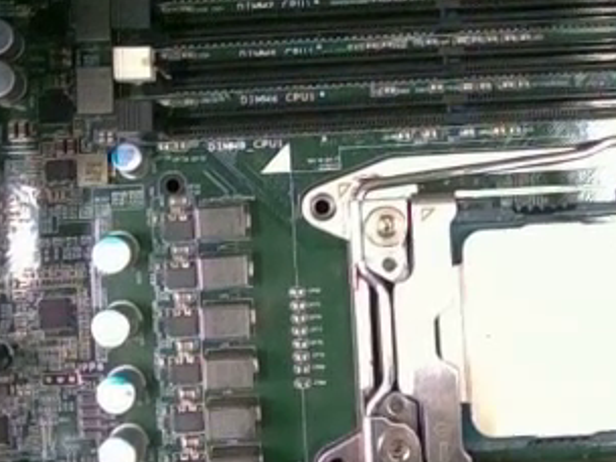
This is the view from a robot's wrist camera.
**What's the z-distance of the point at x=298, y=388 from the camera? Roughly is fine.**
roughly 17 centimetres

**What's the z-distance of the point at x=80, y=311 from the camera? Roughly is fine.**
roughly 17 centimetres

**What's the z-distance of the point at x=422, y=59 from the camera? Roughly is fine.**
roughly 17 centimetres

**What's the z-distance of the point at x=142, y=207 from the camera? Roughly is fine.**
roughly 17 centimetres

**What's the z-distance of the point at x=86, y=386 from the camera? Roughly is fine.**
roughly 17 centimetres

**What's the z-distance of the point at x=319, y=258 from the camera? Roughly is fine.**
roughly 17 centimetres

